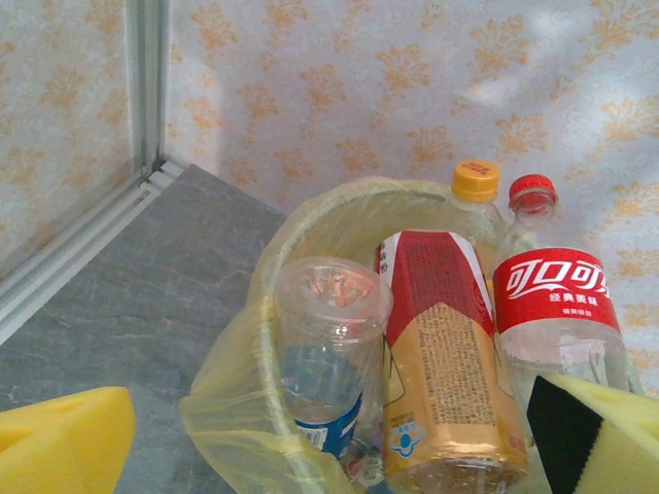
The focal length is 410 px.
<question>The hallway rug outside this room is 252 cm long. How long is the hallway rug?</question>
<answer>The hallway rug is 252 cm long.</answer>
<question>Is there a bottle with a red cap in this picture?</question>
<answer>Yes, there is a clear bottle with a red cap.</answer>
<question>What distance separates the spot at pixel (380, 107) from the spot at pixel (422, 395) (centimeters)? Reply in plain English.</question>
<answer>The distance of the spot at pixel (380, 107) from the spot at pixel (422, 395) is about 35.5 centimetres.</answer>
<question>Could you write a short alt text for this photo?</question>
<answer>A bin lined with a yellowish plastic bag holds empty bottles and a red and gold can, with floral wallpaper behind it.</answer>
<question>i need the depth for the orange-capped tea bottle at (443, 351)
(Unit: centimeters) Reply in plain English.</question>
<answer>The distance from the camera to the orange-capped tea bottle at (443, 351) is 19.8 centimetres.</answer>
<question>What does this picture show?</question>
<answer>It shows clear plastic bottles and a red and gold can in a bin lined with a thin yellowish bag, on a grey surface beside flower-patterned wallpaper, with gripper fingers at the lower edges.</answer>
